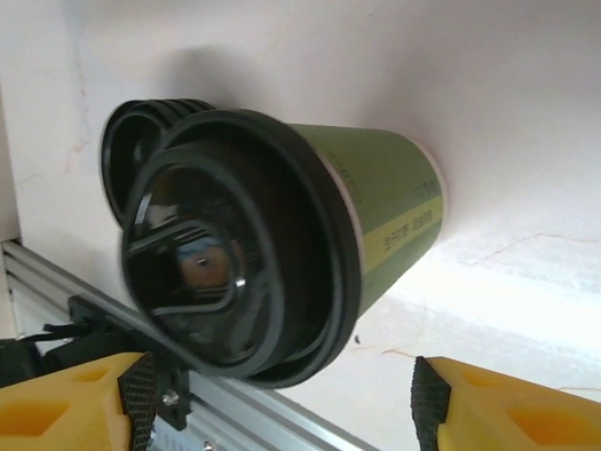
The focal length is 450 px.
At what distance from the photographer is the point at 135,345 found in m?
0.40

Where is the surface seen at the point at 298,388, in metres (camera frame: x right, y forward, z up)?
(-0.002, 0.295, -0.106)

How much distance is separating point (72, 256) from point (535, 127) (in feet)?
1.49

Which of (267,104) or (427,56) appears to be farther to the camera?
(267,104)

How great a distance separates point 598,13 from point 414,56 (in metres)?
0.07

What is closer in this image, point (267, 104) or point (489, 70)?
point (489, 70)

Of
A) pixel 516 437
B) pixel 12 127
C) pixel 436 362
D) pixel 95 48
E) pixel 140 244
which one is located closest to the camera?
pixel 516 437

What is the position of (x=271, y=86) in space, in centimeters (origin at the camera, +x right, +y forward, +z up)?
(-1.6, 25.4, 7.9)

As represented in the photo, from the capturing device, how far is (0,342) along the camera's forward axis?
35.1 cm

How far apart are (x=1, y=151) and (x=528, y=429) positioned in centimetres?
69.3

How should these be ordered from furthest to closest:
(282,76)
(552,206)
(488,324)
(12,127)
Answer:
(12,127) > (282,76) > (488,324) > (552,206)

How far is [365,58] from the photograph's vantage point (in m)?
0.21

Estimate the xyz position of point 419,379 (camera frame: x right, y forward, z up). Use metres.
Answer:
(0.024, 0.094, -0.031)

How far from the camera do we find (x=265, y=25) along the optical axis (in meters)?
0.25

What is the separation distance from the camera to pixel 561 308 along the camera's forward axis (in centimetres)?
18.7

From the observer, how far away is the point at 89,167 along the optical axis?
16.05 inches

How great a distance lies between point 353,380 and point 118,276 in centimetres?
25.7

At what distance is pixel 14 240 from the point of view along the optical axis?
614 mm

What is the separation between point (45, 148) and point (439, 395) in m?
0.49

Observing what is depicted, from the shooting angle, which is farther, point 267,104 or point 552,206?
point 267,104

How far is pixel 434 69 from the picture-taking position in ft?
0.64

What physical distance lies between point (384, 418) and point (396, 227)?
15.3 centimetres

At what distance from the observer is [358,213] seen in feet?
0.41
